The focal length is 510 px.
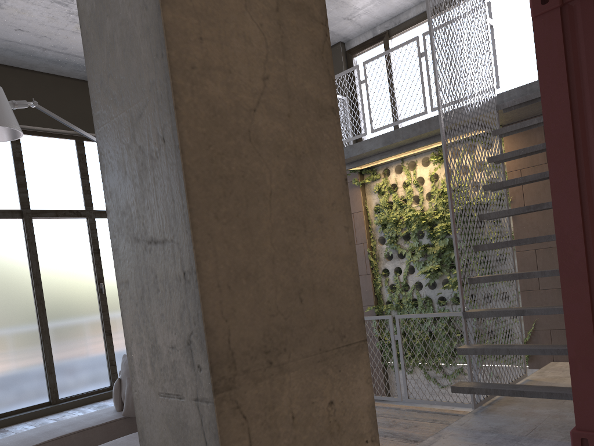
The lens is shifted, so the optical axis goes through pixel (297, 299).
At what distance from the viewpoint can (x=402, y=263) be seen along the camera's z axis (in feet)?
25.6

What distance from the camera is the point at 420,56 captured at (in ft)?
20.2

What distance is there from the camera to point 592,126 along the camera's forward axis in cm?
308

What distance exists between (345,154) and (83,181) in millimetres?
4298

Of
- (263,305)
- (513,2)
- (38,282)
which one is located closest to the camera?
(263,305)

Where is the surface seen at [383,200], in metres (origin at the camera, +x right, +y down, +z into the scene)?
(1.34, -1.53, 7.87)

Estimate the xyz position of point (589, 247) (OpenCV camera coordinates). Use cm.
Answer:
(182, -32, 317)

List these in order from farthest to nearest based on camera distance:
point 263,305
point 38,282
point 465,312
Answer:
1. point 38,282
2. point 465,312
3. point 263,305

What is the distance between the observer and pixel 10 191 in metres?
7.49

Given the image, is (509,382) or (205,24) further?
(509,382)

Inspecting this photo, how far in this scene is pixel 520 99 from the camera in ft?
17.3

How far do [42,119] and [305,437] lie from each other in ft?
26.7

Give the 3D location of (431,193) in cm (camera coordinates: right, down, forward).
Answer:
(195, -154, 734)

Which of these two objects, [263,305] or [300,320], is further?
[300,320]

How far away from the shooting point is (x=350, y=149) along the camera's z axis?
23.1 ft

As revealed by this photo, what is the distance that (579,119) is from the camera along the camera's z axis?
3.13 m

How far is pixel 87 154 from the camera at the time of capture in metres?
8.36

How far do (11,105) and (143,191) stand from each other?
413 centimetres

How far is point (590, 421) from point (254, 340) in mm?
3015

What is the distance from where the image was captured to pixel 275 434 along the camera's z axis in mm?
1125

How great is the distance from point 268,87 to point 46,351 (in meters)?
7.56

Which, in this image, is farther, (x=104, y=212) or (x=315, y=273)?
(x=104, y=212)

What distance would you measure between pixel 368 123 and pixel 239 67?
7.32 meters
